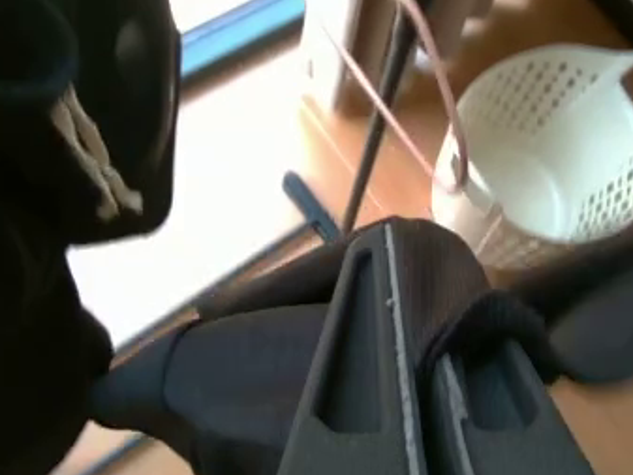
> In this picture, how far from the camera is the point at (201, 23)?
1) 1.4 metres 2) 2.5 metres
1
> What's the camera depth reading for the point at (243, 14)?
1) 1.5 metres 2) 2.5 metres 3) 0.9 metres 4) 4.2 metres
1
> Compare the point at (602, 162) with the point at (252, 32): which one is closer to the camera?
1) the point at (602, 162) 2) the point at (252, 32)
1
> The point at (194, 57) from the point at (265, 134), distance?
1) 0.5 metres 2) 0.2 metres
2
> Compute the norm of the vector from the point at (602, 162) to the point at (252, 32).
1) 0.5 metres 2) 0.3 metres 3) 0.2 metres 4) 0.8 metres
4
